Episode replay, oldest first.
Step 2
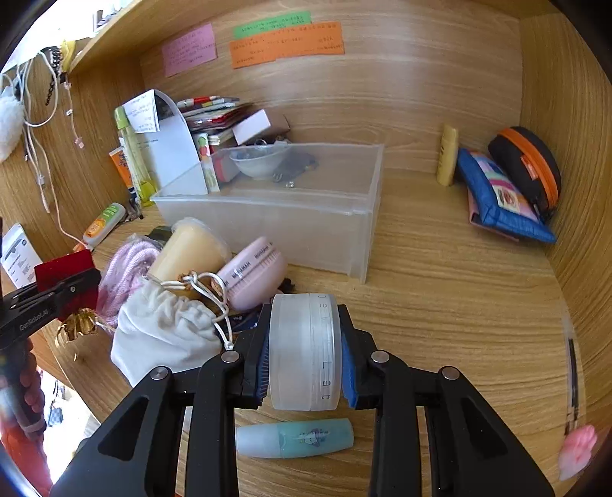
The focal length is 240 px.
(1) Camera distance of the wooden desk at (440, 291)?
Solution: 19.0 centimetres
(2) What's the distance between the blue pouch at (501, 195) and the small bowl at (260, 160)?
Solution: 34.0 centimetres
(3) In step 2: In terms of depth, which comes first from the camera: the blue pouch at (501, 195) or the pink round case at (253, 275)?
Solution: the pink round case
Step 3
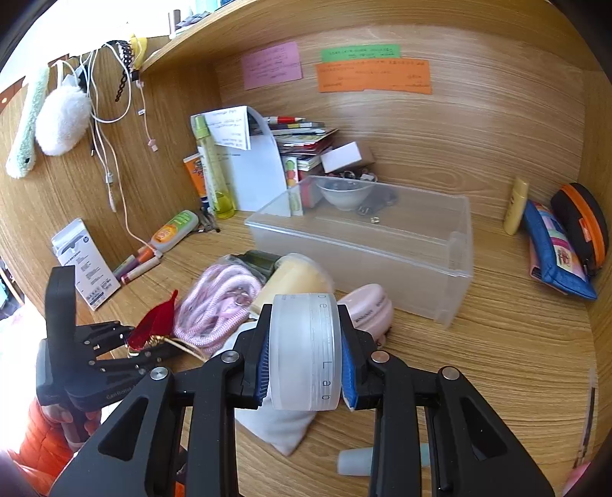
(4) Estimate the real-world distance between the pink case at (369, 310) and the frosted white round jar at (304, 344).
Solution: 10.0 centimetres
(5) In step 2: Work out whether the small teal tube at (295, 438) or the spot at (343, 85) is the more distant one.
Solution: the spot at (343, 85)
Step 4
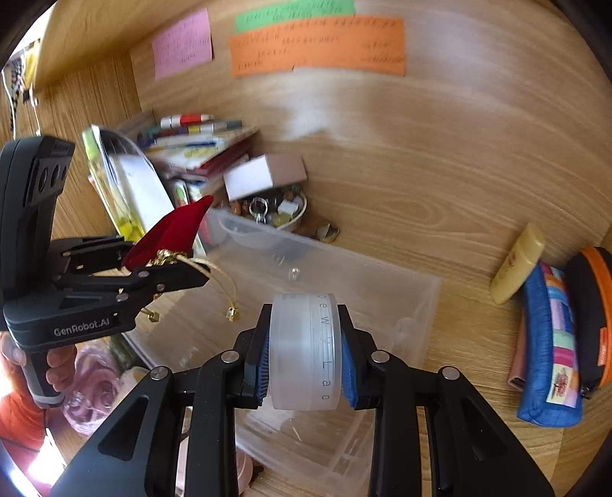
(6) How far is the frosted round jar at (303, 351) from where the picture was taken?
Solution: 9.0 centimetres
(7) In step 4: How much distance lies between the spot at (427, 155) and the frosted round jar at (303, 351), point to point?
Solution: 22.2 centimetres
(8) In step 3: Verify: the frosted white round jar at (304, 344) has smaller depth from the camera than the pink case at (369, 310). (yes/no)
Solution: yes
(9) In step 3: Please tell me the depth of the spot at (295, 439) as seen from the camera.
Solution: 14.1 centimetres
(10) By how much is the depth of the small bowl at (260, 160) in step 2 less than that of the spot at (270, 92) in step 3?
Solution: 7.0 centimetres
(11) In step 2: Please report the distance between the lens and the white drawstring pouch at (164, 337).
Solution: 13.2 centimetres
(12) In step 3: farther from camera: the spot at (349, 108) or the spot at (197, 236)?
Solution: the spot at (197, 236)
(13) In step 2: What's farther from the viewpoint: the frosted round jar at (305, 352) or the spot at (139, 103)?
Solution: the spot at (139, 103)
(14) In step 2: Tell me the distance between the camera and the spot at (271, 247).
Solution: 17.4 centimetres
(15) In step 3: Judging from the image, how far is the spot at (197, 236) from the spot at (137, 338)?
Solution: 26.7 centimetres
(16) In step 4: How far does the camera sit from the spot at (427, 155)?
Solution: 20.3 centimetres
